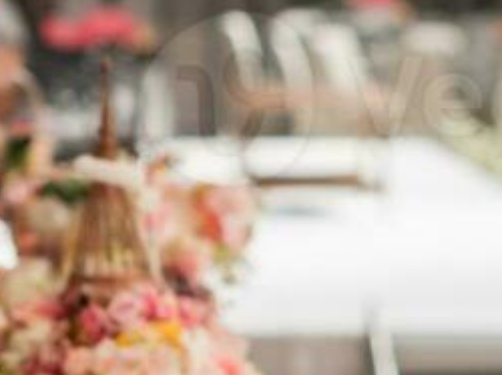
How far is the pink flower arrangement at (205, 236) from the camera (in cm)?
241.6
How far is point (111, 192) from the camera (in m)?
2.107
